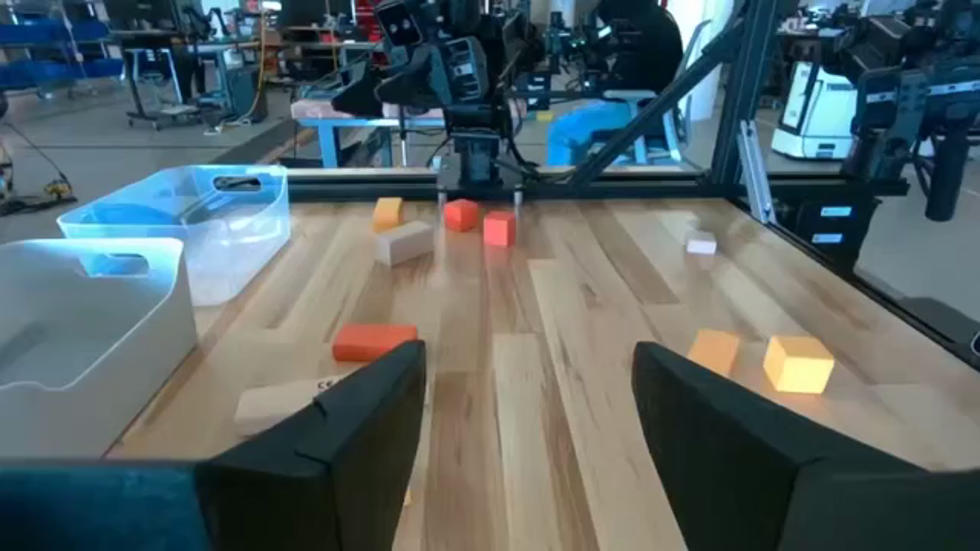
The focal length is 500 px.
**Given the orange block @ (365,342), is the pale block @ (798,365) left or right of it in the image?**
right

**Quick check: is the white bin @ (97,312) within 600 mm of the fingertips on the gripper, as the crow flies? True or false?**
true

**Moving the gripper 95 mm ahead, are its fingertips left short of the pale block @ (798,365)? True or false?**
true

